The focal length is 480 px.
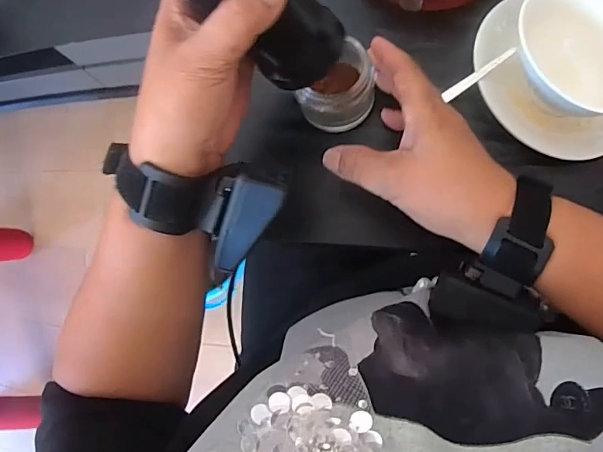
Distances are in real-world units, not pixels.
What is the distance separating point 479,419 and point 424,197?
122mm

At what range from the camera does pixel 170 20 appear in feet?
0.739

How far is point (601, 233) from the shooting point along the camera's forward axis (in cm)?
22.5

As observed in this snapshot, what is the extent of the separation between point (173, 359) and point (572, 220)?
0.260 metres

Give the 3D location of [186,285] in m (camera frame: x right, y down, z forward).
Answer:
(-0.071, 0.037, 0.289)

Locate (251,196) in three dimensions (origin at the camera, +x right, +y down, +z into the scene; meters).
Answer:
(-0.026, -0.016, 0.253)

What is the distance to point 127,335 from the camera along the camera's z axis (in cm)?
27.3

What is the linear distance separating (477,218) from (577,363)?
94 mm

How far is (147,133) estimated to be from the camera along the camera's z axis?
0.230m

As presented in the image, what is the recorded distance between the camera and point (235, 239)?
27.3 cm

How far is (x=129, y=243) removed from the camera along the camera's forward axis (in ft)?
0.853

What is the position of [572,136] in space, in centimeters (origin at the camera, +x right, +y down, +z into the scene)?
(20.0, -6.7, 30.9)

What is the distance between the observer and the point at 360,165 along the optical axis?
281 millimetres

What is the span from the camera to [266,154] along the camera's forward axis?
41.7 centimetres

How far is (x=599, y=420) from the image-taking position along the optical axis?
16.1 cm

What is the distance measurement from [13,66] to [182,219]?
95.4 centimetres
